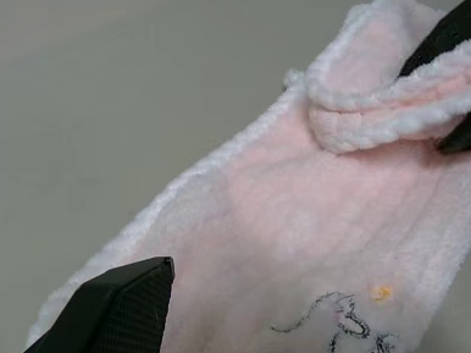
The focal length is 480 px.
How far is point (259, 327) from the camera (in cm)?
16.3
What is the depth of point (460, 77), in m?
0.198
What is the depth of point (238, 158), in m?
0.226
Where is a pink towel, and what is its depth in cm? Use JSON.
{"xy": [319, 257], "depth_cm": 19.1}
